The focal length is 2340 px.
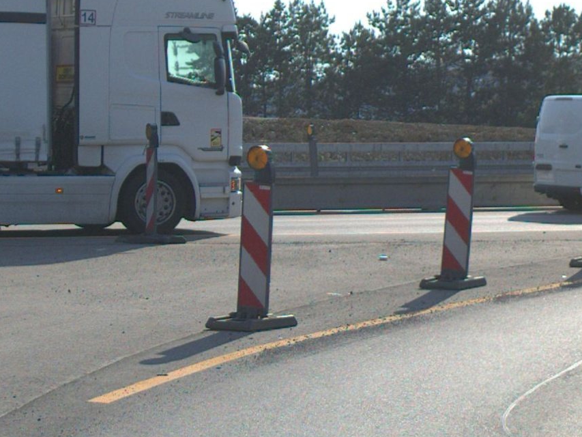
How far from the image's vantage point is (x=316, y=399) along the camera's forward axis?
14927 millimetres

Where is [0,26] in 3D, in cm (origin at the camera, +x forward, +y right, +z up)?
(3012, -376, 247)

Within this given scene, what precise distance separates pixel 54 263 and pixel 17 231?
5.96m

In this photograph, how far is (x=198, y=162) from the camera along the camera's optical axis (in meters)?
31.4

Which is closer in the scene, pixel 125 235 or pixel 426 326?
pixel 426 326

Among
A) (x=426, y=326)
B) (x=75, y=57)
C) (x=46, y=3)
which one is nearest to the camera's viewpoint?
(x=426, y=326)

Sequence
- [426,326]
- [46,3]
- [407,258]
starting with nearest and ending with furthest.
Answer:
[426,326] → [407,258] → [46,3]

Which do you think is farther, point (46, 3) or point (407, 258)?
point (46, 3)

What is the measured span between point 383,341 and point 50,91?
1290cm

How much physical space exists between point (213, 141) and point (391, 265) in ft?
19.5

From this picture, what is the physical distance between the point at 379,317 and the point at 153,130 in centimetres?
1133

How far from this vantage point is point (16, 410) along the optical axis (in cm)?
1373

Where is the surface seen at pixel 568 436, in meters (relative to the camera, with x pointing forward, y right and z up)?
(13.43, 1.58, -1.24)

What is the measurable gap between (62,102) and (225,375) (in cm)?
1515

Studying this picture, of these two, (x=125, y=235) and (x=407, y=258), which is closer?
(x=407, y=258)

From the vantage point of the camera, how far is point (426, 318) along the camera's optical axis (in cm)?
2044

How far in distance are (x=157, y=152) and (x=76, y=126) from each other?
1.54 metres

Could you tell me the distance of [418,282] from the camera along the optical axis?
24256 millimetres

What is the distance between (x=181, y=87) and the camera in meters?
31.3

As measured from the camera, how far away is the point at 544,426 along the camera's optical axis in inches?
544

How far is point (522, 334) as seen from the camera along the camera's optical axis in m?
19.3

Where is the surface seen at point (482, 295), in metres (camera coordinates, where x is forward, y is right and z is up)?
(22.87, 1.86, -0.75)

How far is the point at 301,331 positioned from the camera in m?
19.2
